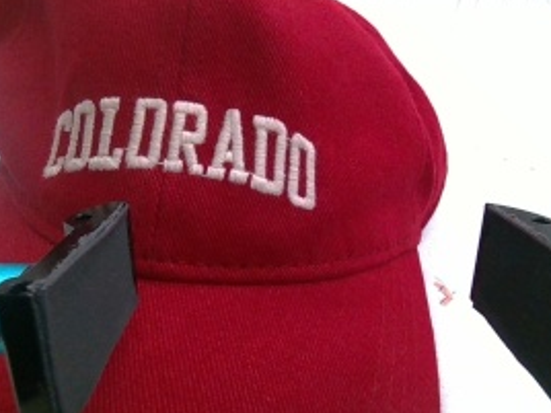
How much is the distance from the spot at 77,249 to the spot at 233,296, in cm? Digits only. Answer: 4
How much is the distance from the spot at 33,305 to the spot at 132,74, in cm? Digits only. Answer: 8
How much is the distance from the spot at 286,344 to the spot at 79,3, in cm? Digits only. Answer: 10
the spot at 79,3 further from lens than the spot at 33,305 Answer: Yes.
